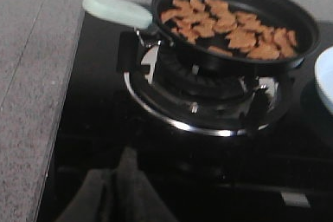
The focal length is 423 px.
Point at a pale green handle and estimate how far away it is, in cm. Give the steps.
Position in the image: (116, 7)
Opposite edges: (82, 1), (152, 20)
Size in the image = √((152 - 82)² + (20 - 1)²) = 73 px
Real size ≈ 6.5 cm
Distance from the camera = focal length · real size / size in the image = 423 · 6.5 / 73 = 37.7 cm
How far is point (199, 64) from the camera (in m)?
0.384
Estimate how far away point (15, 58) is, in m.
0.487
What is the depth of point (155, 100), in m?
0.425
